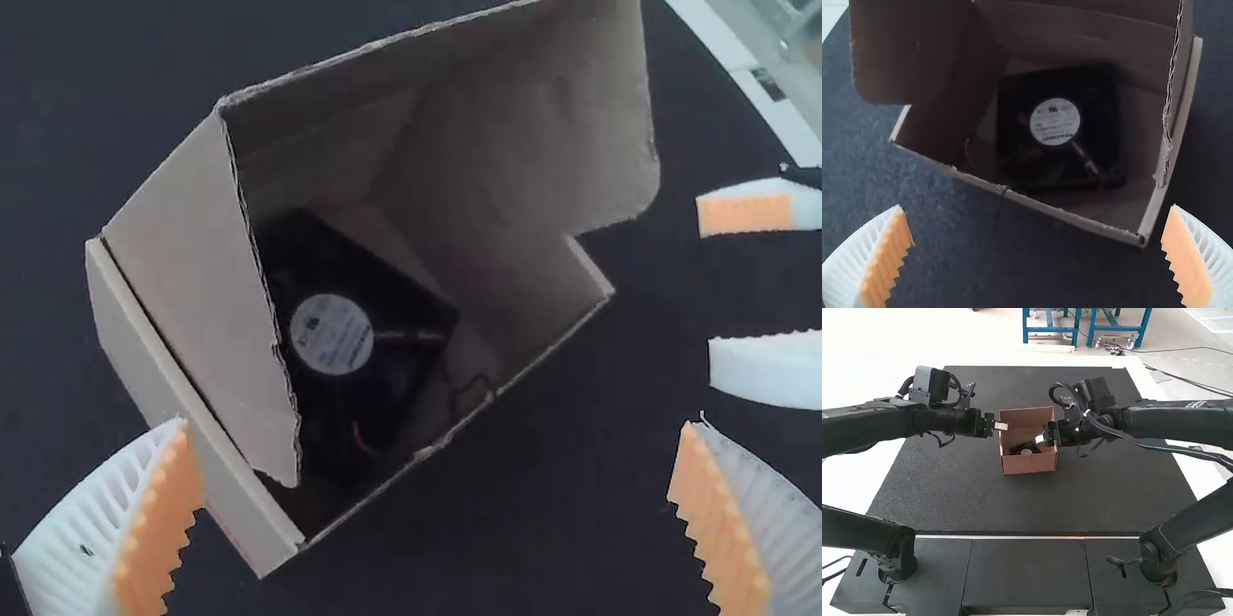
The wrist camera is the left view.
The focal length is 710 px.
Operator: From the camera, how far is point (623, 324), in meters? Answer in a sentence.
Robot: The z-distance from the camera to point (623, 324) is 0.414 m.
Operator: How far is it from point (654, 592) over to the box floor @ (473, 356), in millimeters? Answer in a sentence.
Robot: Between point (654, 592) and the box floor @ (473, 356), the distance is 164 mm.
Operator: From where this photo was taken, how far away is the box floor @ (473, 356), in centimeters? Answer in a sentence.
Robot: Along the camera's viewing axis, the box floor @ (473, 356) is 36.3 cm out.
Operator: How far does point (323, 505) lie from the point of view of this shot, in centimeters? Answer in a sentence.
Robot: The distance between the lens and point (323, 505) is 29.9 cm.
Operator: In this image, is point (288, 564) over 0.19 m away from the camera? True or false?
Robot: true
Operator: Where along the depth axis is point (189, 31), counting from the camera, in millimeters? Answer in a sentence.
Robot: From the lens, point (189, 31) is about 380 mm away.
